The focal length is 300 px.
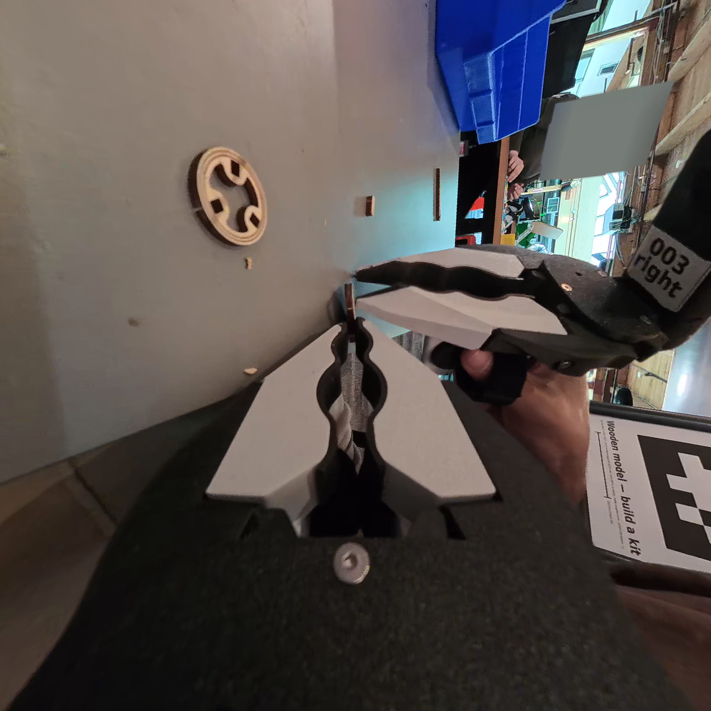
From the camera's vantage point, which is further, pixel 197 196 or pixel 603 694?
pixel 197 196

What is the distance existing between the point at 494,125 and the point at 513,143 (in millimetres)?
1497

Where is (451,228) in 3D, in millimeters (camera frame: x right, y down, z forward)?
(142, -188, 442)

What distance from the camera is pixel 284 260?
11.2 centimetres

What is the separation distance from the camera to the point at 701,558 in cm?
30.5

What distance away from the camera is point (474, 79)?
0.293 metres

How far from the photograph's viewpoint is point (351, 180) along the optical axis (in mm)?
155

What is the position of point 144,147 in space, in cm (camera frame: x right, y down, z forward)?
(-4.7, -4.7, 6.7)

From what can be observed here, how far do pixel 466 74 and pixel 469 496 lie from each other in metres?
0.379

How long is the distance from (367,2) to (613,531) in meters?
0.513

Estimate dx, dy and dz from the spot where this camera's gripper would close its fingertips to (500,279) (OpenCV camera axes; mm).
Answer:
(81, -28, 15)

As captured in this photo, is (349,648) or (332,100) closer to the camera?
(349,648)

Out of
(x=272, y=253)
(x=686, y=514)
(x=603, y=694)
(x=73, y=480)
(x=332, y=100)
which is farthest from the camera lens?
(x=686, y=514)

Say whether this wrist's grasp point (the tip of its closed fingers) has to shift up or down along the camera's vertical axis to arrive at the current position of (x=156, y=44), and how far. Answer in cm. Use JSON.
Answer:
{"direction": "up", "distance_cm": 5.6}

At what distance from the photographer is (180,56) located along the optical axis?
2.86 inches

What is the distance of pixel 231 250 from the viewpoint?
9.1 cm

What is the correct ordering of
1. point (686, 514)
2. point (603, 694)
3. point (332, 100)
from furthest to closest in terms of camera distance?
1. point (686, 514)
2. point (332, 100)
3. point (603, 694)

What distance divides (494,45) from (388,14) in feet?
0.450

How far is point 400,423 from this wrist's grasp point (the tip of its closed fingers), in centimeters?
8.0

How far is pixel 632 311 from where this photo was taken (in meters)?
0.160

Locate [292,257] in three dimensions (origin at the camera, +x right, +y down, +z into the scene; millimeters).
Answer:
(-25, -39, 117)

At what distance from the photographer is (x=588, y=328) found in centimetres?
15.0

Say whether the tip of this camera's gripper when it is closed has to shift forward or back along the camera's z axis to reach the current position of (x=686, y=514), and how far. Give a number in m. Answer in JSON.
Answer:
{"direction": "forward", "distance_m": 0.184}

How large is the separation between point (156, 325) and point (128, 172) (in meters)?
0.033

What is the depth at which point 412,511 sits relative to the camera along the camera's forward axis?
0.070 m

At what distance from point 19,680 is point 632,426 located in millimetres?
589

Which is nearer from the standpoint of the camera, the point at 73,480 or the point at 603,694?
the point at 603,694
